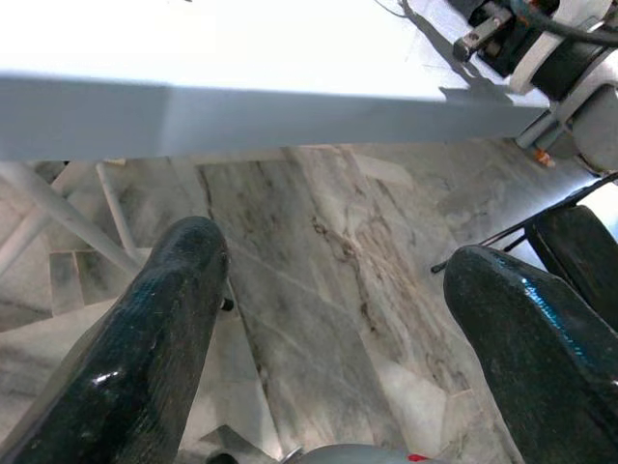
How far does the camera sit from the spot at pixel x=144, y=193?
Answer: The distance from the camera to the spot at pixel x=144, y=193 is 0.946 meters.
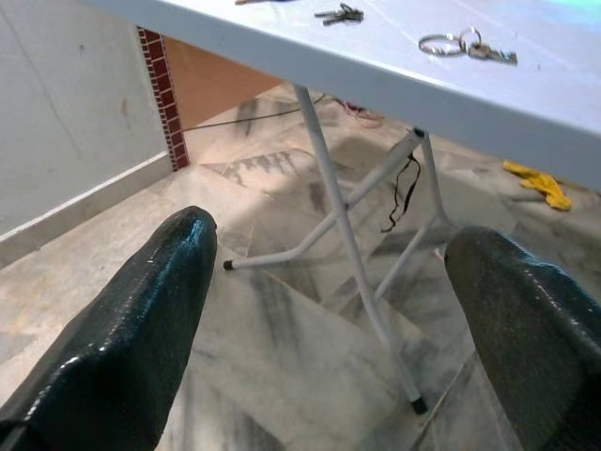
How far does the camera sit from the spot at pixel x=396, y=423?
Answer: The distance from the camera to the spot at pixel x=396, y=423 is 0.811 meters.
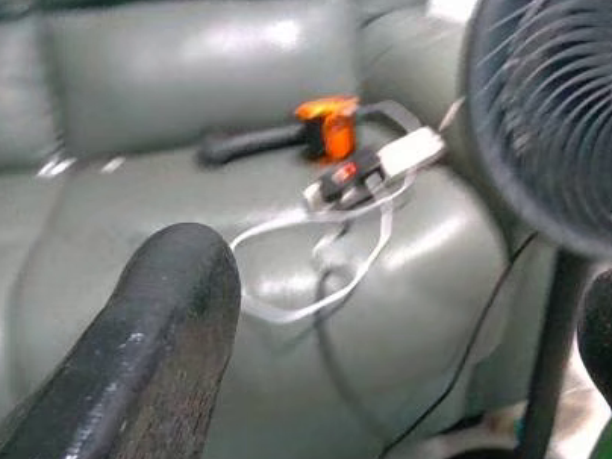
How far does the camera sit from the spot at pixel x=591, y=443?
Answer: The distance from the camera to the spot at pixel x=591, y=443 is 0.954 meters.
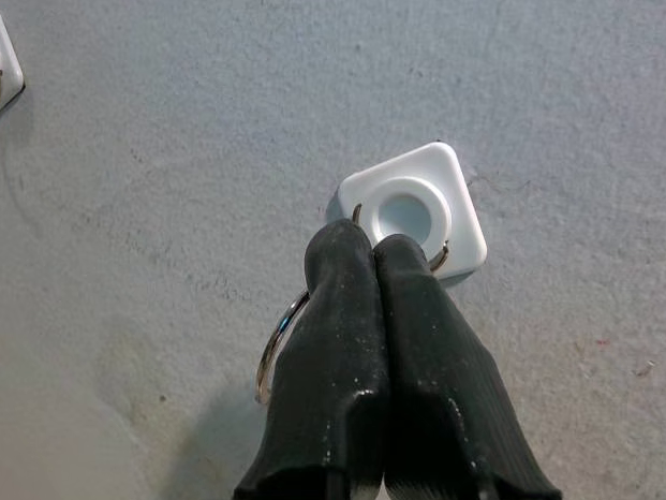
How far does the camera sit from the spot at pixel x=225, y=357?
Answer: The distance from the camera to the spot at pixel x=225, y=357 is 0.181 meters.
